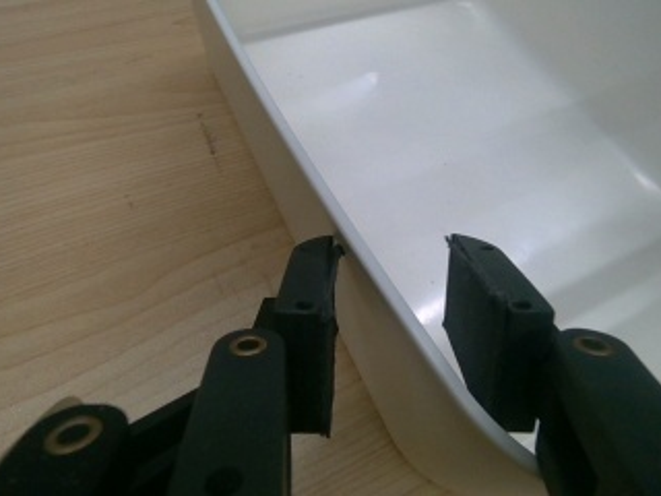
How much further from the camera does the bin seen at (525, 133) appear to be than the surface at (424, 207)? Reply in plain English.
3 cm farther.
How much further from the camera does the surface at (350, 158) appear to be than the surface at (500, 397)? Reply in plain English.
15 cm farther.
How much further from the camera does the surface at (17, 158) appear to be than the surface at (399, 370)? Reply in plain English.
12 cm farther.
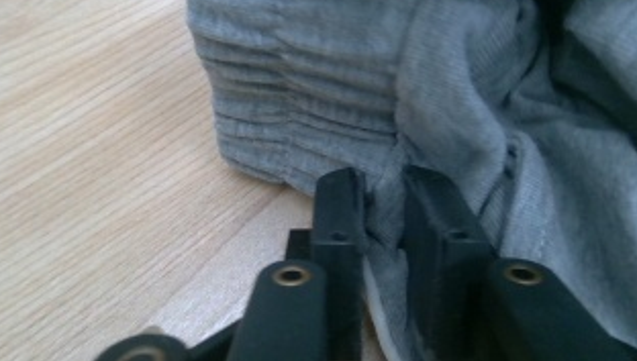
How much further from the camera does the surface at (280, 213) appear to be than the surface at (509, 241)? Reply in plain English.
3 cm farther.
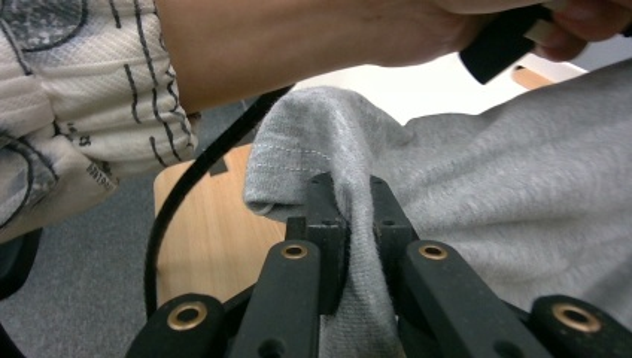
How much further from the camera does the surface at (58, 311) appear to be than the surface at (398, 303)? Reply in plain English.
83 cm farther.
